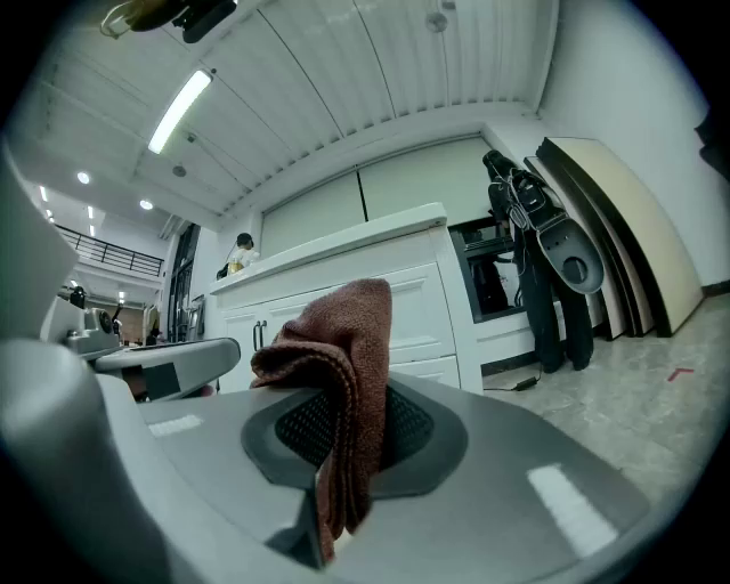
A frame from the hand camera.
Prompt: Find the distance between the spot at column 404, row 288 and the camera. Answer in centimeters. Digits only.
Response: 41.7

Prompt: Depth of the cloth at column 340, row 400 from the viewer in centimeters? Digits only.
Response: 7.5

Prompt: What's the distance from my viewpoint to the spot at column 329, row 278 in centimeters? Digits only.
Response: 49.4

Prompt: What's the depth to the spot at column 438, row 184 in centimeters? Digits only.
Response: 163.4

